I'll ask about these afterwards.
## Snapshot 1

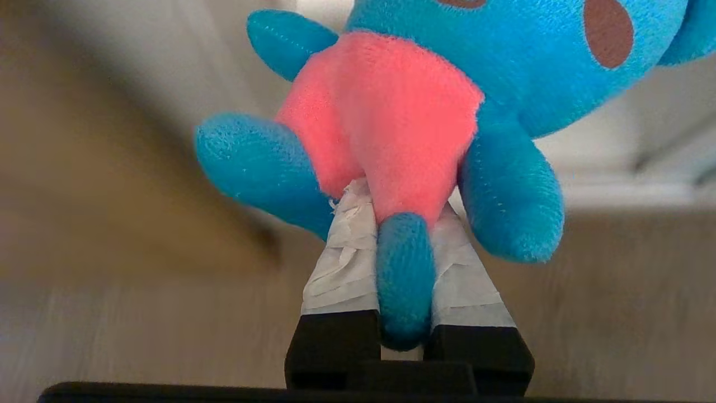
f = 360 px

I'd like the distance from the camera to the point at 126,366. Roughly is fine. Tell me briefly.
0.80 m or so.
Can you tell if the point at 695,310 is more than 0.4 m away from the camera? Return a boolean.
True
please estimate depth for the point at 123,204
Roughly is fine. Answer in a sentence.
I'd estimate 0.44 m.
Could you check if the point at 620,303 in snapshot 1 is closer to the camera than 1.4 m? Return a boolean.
True
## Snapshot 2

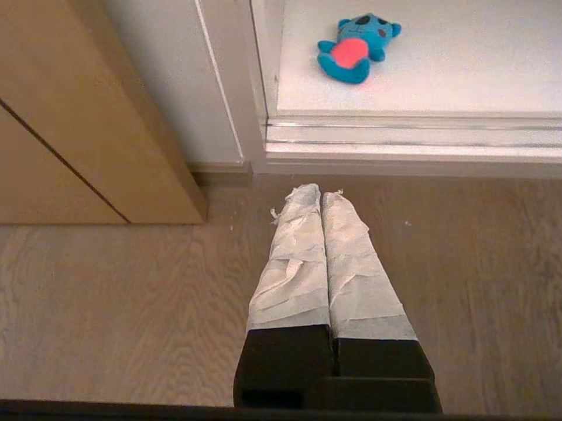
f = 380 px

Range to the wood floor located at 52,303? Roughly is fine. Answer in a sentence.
The camera is 0.72 m from the wood floor located at 52,303.
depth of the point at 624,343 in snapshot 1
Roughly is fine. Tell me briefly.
0.78 m, roughly.
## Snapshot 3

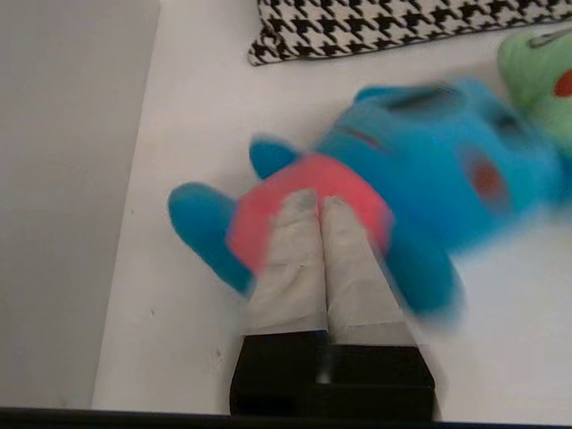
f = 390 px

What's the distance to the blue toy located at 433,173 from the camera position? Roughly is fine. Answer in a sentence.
It's 0.16 m away.
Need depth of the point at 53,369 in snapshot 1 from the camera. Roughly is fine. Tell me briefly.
Maybe 0.80 m.
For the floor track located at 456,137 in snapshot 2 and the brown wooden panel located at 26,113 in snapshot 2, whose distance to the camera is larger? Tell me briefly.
Looks like the floor track.
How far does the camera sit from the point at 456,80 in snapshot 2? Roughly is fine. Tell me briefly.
Estimated at 0.78 m.
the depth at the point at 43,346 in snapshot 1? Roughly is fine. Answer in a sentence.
Its depth is about 0.82 m.
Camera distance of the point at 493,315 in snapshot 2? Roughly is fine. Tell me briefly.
About 0.65 m from the camera.
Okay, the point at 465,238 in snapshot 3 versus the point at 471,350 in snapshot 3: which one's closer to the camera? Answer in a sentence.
It's the point at 465,238 in snapshot 3.
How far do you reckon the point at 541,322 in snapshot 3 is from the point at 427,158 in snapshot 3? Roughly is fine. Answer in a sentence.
It's about 0.11 m.
